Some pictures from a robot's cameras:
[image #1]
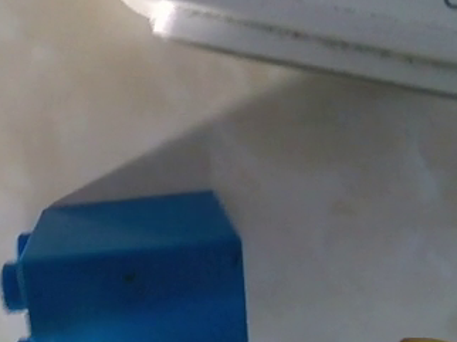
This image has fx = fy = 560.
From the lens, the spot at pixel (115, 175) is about 12.2cm away.
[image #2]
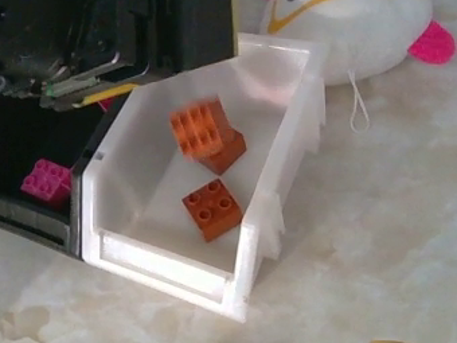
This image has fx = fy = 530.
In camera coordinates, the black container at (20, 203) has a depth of 37.7cm.
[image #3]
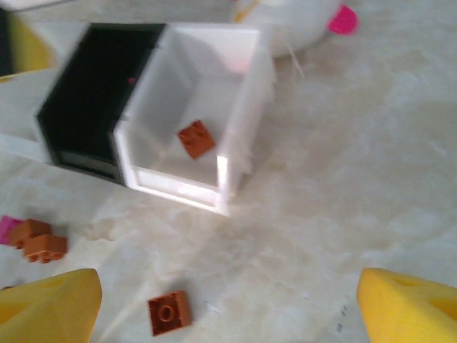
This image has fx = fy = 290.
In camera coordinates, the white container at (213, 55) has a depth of 32.6cm.
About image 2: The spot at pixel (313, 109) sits 35.3cm from the camera.
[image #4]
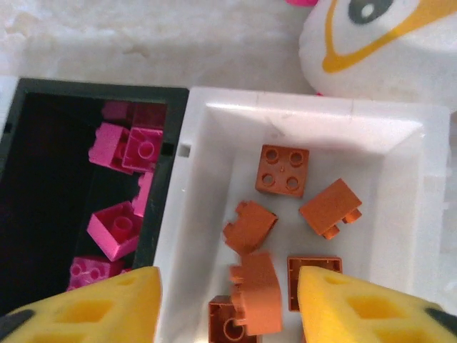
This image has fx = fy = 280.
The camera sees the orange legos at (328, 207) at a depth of 16.4cm.
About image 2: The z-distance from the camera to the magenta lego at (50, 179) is 41.2cm.
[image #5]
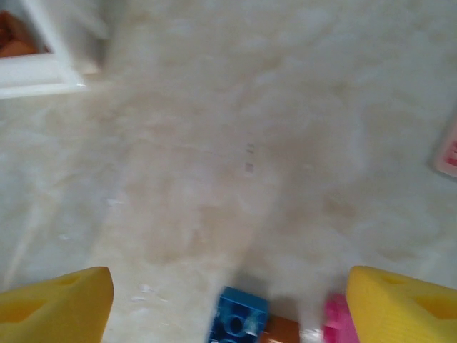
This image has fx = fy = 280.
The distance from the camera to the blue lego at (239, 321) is 17.9cm.
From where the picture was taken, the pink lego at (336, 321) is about 16.9cm away.
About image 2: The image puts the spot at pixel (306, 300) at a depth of 34.9cm.
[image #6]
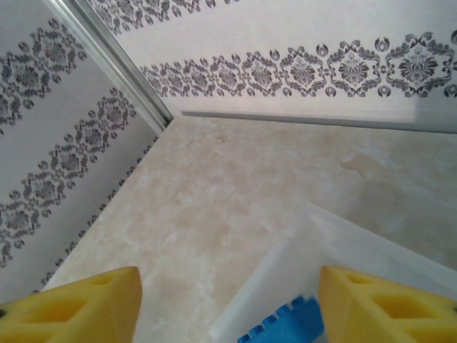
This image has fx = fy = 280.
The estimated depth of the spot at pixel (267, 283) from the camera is 20.8cm.
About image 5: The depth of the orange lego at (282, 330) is 17.8cm.
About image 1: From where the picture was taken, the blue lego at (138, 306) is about 9.5cm away.
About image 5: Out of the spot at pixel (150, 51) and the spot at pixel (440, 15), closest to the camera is the spot at pixel (440, 15).
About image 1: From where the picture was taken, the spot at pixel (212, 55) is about 12.0cm away.
